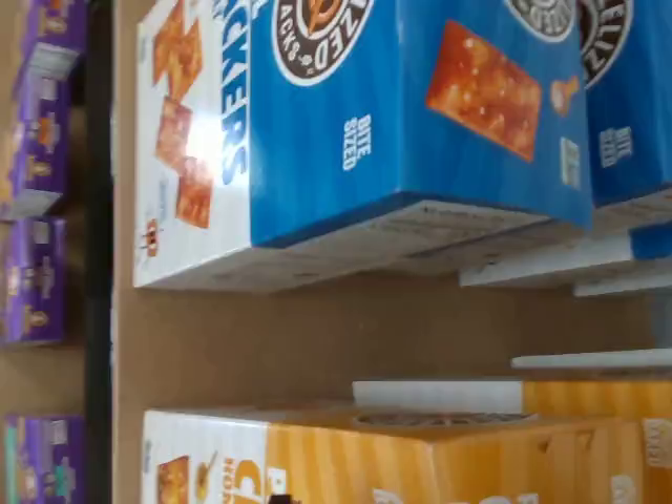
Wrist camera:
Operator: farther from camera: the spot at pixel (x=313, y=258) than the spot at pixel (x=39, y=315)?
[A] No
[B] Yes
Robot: A
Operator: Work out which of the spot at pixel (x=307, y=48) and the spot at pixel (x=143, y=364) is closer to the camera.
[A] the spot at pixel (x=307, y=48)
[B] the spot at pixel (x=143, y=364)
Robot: A
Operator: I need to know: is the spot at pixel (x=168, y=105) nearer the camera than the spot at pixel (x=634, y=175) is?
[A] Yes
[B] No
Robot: B
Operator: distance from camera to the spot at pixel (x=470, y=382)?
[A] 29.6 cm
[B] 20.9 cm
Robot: A
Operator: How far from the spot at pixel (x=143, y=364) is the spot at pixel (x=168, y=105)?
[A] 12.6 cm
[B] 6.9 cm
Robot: A
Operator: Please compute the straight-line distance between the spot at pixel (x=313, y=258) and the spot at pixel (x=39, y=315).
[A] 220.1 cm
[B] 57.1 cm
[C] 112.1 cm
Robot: B
